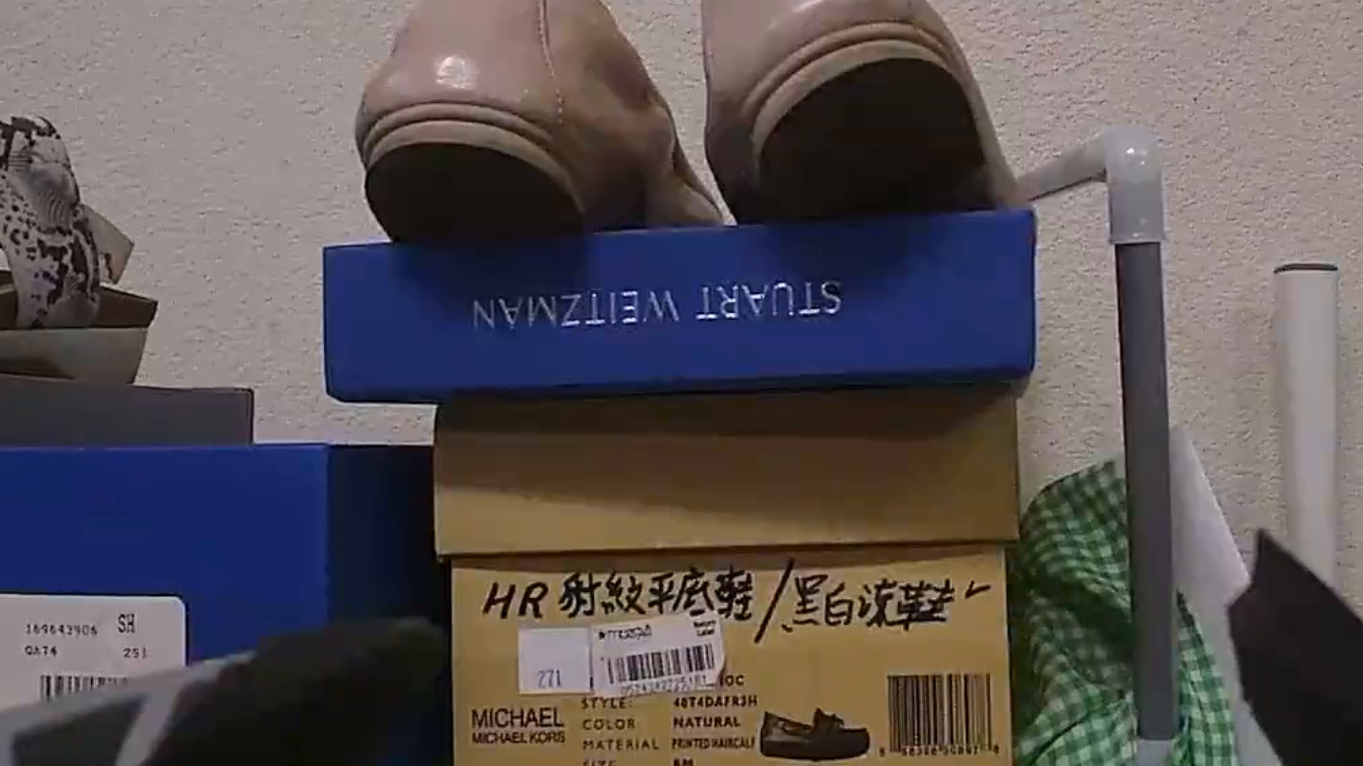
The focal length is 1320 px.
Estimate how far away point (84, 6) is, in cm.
66.3
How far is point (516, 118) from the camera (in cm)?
27.9
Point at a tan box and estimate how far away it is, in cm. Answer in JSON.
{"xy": [704, 671], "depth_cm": 32.4}
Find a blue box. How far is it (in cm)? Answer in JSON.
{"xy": [837, 297], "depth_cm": 29.2}
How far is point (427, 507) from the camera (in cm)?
33.9
